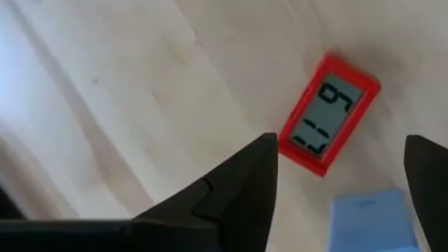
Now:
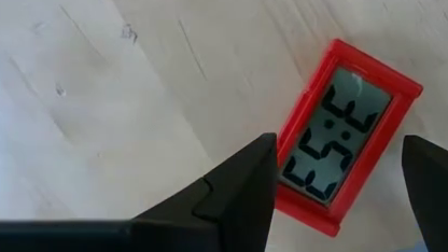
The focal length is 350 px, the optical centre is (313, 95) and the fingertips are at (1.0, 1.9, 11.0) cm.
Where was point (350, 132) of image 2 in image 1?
[335, 113]
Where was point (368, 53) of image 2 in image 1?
[349, 62]
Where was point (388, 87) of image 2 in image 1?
[360, 86]
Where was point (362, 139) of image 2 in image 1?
[342, 117]
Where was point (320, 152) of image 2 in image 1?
[316, 124]
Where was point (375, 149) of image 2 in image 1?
[350, 123]
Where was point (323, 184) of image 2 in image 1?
[318, 144]
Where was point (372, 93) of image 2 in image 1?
[350, 88]
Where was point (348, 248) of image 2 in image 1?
[334, 185]
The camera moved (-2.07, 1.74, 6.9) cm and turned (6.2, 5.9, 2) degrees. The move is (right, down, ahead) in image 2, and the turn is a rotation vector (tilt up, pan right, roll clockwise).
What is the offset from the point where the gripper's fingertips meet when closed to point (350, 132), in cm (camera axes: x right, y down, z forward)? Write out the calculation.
Match in image 1: (335, 113)
Lens distortion: small
Corrected for the turn = (335, 113) rotated by (-6.2, -5.9, -2) degrees = (300, 151)
Shift in x = 300 − 350 = -50 px
Pixels from centre = 300 − 313 = -13 px
Depth = (focal length × move right − pixels from centre × move ahead) ÷ shift = (350 × (-2.07) − (-13) × 6.9) ÷ (-50) = (-724.5 − (-89.7)) ÷ (-50) = -634.8 ÷ (-50) = 12.7 cm
Right of the camera = (x − centre x) × depth ÷ focal length = (350 − 313) × 12.7 ÷ 350 = 1.3 cm
Down from the camera = (y − centre y) × depth ÷ focal length = (132 − 95) × 12.7 ÷ 350 = 1.3 cm
From the fingertips = (right, down, depth) − fingertips = (1.3, 1.3, 12.7) − (1.0, 1.9, 11.0) = (0.3, -0.6, 1.7) cm
Between the fingers? no
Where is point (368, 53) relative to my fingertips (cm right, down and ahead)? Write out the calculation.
Match in image 1: (349, 62)
Lens distortion: small
Corrected for the turn = (349, 62) rotated by (-6.2, -5.9, -2) degrees = (312, 99)
Shift in x = 312 − 368 = -56 px
Pixels from centre = 312 − 313 = -1 px
Depth = (focal length × move right − pixels from centre × move ahead) ÷ shift = (350 × (-2.07) − (-1) × 6.9) ÷ (-56) = (-724.5 − (-6.9)) ÷ (-56) = -717.6 ÷ (-56) = 12.8 cm
Right of the camera = (x − centre x) × depth ÷ focal length = (368 − 313) × 12.8 ÷ 350 = 2.0 cm
Down from the camera = (y − centre y) × depth ÷ focal length = (53 − 95) × 12.8 ÷ 350 = -1.5 cm
From the fingertips = (right, down, depth) − fingertips = (2.0, -1.5, 12.8) − (1.0, 1.9, 11.0) = (1.0, -3.4, 1.8) cm
Between the fingers? no
